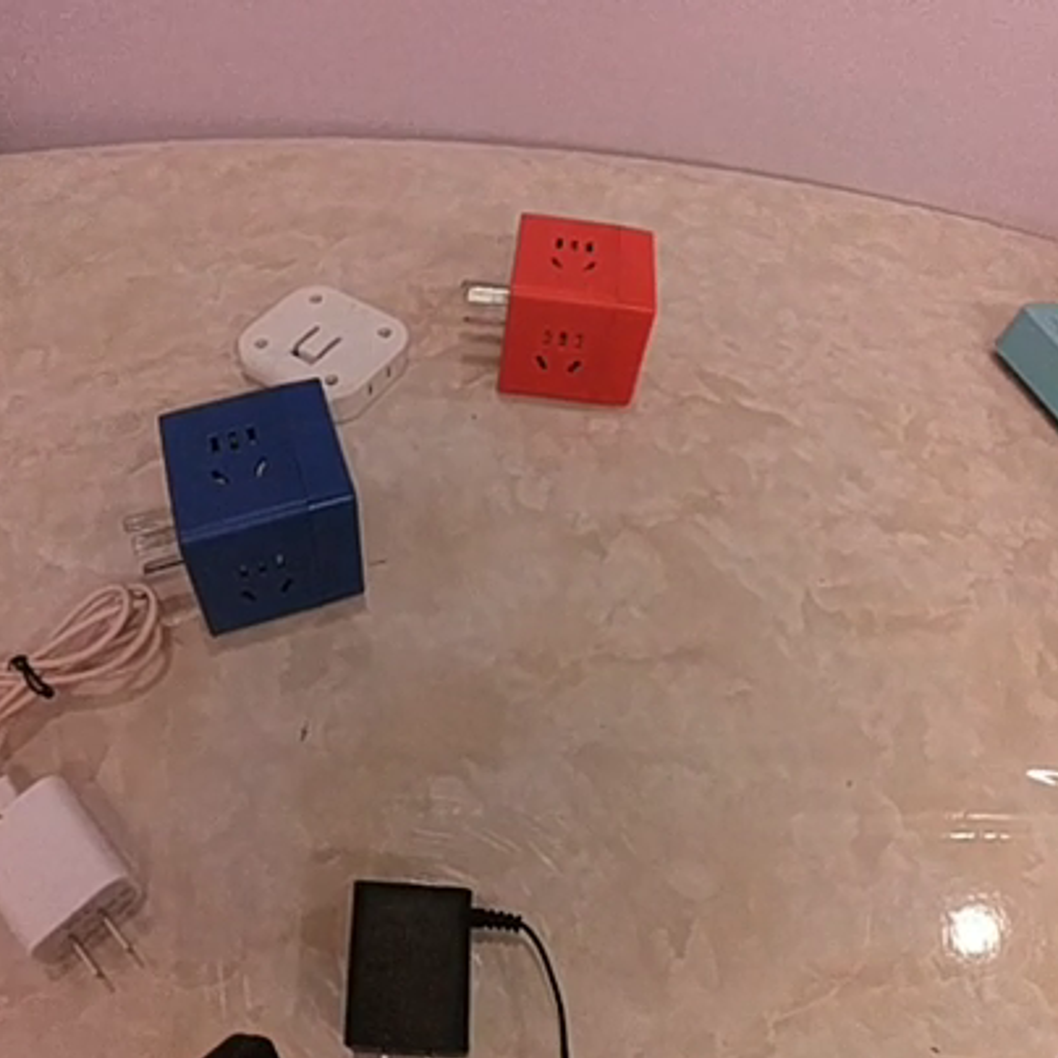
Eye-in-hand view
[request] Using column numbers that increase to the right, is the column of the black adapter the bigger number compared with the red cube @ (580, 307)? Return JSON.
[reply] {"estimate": "no"}
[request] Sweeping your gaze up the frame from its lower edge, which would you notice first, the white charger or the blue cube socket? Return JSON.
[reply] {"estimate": "the white charger"}
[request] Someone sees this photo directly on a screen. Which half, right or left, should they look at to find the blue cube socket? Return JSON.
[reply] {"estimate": "left"}
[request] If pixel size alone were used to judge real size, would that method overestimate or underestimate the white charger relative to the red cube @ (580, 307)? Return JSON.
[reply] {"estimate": "overestimate"}
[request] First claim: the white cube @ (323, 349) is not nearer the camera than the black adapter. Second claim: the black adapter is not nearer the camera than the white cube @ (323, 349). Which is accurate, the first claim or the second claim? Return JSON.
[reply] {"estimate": "the first claim"}
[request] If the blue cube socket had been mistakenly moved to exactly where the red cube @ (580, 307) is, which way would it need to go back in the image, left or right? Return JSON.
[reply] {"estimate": "left"}
